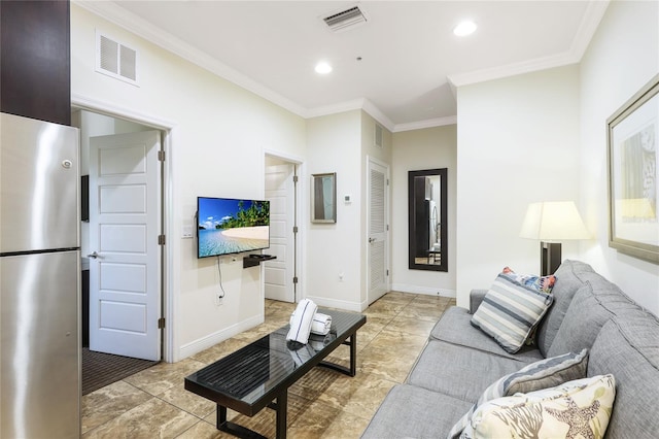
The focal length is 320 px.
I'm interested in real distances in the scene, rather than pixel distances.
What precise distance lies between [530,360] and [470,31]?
2.51m

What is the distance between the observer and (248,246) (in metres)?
3.45

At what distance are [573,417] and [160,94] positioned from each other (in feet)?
10.6

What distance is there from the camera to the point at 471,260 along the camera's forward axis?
3.46 meters

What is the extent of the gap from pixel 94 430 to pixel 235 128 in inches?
108

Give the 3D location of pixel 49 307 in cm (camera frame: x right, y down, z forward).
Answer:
(-139, 44, 157)

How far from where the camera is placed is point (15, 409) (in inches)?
57.3

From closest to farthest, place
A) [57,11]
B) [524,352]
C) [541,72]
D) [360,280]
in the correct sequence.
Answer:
1. [57,11]
2. [524,352]
3. [541,72]
4. [360,280]

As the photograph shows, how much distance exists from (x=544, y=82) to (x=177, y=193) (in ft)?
12.1

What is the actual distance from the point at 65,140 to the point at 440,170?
4.60 m

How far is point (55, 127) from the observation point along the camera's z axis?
1.60m

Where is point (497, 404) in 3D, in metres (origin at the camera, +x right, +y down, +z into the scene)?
(0.47, 0.51, 0.87)

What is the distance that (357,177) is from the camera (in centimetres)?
426

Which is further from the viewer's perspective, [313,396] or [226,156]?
[226,156]

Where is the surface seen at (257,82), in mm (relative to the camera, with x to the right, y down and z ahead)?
(-817, -1558, 3609)

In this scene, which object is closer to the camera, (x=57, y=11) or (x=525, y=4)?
(x=57, y=11)

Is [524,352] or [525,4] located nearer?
[524,352]

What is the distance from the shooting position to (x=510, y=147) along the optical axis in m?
3.27

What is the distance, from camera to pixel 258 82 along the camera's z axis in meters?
3.62

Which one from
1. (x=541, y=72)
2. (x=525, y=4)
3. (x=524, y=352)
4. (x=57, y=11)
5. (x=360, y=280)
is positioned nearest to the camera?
(x=57, y=11)

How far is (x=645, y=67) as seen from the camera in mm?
1646

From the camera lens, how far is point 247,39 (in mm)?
2766

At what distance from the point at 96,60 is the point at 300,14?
152cm
